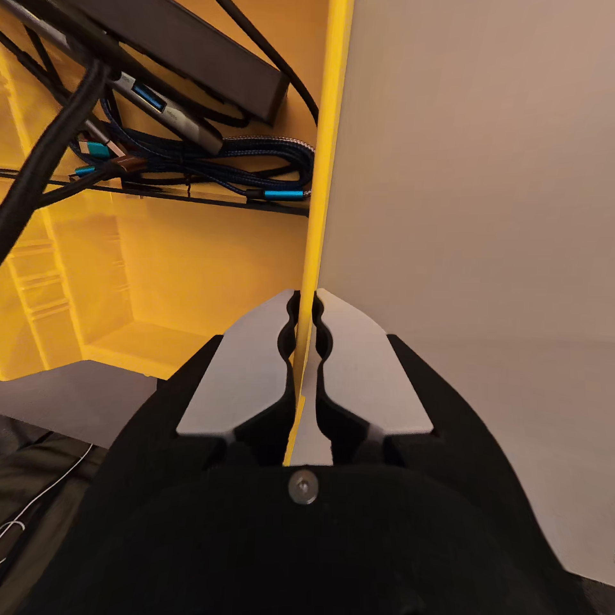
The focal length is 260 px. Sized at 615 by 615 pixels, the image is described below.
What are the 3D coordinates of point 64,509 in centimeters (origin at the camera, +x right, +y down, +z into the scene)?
(-35.2, 29.3, 37.4)

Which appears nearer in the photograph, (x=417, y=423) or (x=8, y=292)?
(x=417, y=423)

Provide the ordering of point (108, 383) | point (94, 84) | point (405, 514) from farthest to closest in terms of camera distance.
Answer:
point (108, 383), point (94, 84), point (405, 514)

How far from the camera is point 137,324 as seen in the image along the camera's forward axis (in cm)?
25.5

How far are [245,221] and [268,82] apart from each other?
0.290ft

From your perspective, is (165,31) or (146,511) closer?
(146,511)

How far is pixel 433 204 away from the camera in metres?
0.169

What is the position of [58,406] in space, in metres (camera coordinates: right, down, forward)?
(-0.352, 0.140, 0.364)

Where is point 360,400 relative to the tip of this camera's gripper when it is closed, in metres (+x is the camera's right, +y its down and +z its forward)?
(0.016, 0.033, -0.074)

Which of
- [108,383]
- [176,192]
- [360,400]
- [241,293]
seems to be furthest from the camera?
[108,383]

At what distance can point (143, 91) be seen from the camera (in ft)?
0.382

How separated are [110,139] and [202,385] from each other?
0.183 meters

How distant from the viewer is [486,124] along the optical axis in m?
0.148

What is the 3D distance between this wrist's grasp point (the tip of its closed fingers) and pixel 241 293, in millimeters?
96

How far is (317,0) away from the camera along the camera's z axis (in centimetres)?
14.2

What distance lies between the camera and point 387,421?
0.067 m

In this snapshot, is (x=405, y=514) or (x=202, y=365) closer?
(x=405, y=514)

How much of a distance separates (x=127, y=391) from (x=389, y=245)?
0.341 meters

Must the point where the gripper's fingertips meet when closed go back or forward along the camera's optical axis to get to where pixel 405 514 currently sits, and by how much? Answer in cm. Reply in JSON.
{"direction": "back", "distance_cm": 9.9}

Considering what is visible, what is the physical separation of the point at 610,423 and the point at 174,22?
0.362 meters

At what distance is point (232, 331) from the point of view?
0.322 feet

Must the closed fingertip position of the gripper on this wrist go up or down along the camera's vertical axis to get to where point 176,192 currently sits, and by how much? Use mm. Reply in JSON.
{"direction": "up", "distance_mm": 74}

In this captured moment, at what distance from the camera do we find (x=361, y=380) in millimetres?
78

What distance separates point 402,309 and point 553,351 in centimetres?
10.9

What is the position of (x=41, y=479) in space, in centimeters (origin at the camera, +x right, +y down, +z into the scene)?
(-41.2, 26.5, 39.9)

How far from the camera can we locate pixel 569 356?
184mm

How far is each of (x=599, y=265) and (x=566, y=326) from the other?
4.3 cm
